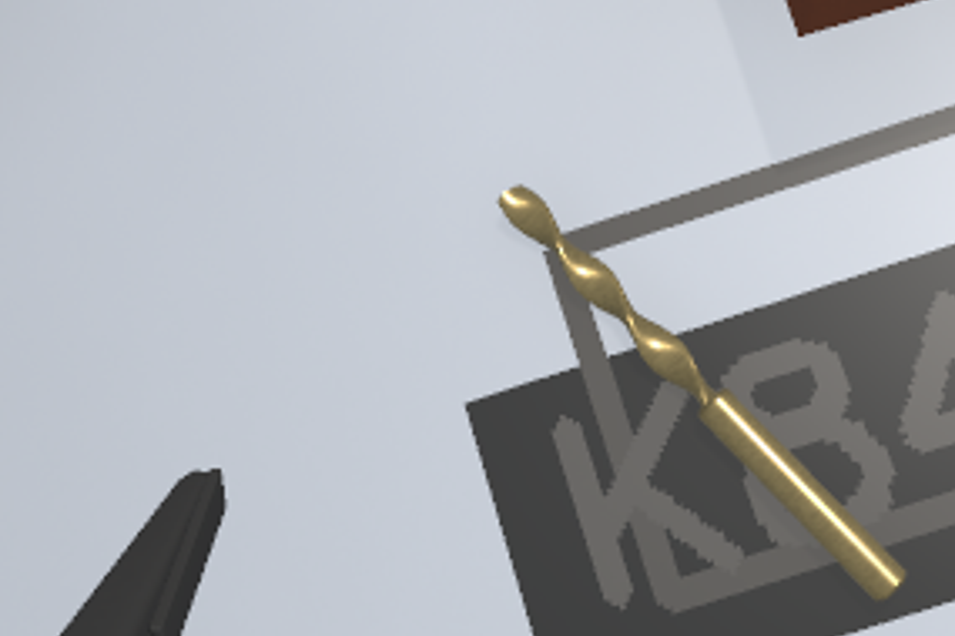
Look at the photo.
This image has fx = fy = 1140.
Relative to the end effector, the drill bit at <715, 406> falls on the right.
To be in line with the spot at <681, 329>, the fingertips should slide 8 mm to the right.
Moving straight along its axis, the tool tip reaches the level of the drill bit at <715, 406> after 33 mm.
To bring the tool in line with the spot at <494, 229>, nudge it left.
